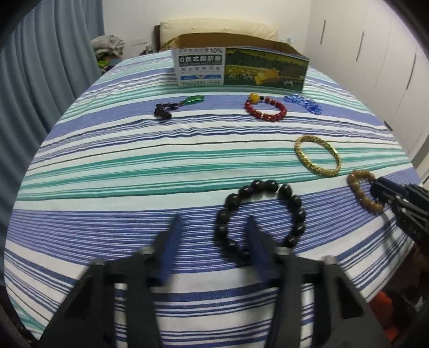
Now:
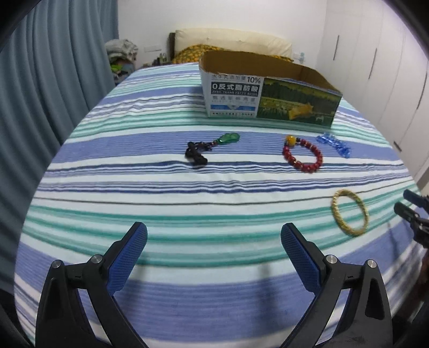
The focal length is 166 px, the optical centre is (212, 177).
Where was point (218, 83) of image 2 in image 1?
[184, 57]
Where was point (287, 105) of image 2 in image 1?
[252, 71]
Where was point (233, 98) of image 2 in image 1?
[199, 69]
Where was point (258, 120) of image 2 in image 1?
[226, 86]
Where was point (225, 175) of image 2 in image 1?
[186, 125]
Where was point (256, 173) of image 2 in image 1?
[215, 121]
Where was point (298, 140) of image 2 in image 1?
[261, 98]
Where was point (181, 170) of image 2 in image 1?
[149, 125]
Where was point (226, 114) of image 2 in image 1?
[195, 83]
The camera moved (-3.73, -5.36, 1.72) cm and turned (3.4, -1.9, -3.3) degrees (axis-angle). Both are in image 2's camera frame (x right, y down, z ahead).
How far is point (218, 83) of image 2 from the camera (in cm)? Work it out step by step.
In image 1: (184, 57)
Lens distortion: too large to triangulate
Depth: about 22.3 cm
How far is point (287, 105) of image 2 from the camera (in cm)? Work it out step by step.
In image 1: (252, 71)
Lens distortion: too large to triangulate
Depth: about 25.2 cm
